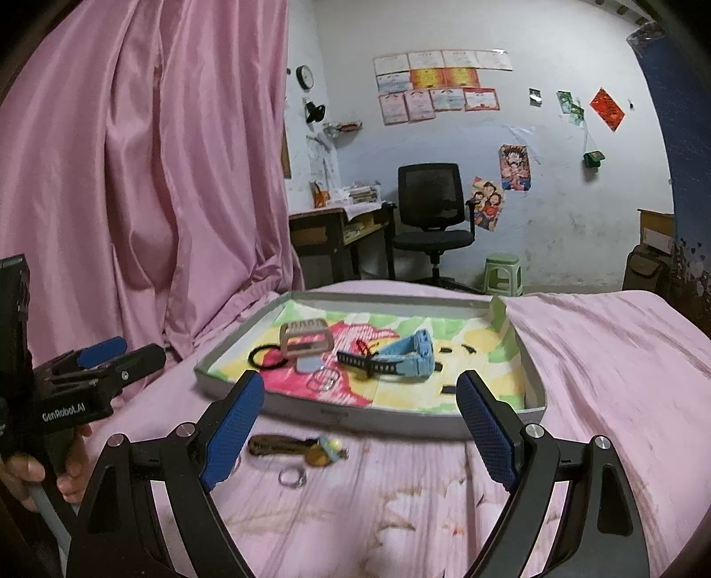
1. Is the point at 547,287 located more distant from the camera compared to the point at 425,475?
Yep
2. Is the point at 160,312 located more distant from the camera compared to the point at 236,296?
Nope
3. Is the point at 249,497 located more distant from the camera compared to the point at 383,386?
Nope
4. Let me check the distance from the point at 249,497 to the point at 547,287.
2319 mm
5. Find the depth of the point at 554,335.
327 mm
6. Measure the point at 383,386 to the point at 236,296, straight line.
694 mm
